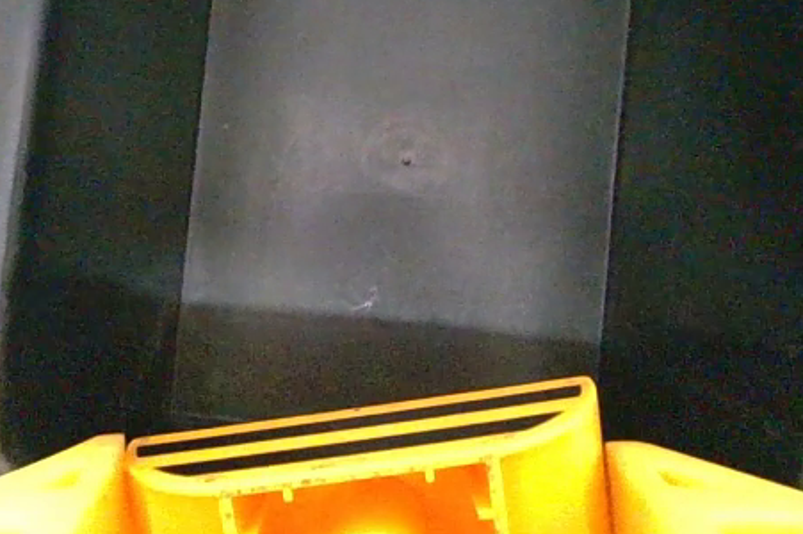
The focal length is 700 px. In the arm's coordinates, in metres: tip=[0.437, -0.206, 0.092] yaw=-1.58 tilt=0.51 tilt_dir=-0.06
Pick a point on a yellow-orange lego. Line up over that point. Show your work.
Yellow-orange lego: at (371, 508)
Going straight down, the gripper lands at: (374, 482)
Offset right in the image ≈ -0.001 m
Offset up in the image ≈ 0.001 m
Image right, in the arm's axes = (cos(yaw), sin(yaw)) = (cos(-1.58), sin(-1.58)) = (-0.009, -1.000)
Image up, in the arm's axes = (-sin(yaw), cos(yaw)) = (1.000, -0.009)
Move = offset right * image right + offset up * image up = -0.001 * (-0.009, -1.000) + 0.001 * (1.000, -0.009) = (0.001, 0.001) m
Target = tip + move = (0.437, -0.206) + (0.001, 0.001) = (0.438, -0.205) m
Distance to move = sqrt(0.001^2 + 0.001^2) = 0.001 m
Lined up already (within 0.02 m)? 0.001 < 0.02, so yes
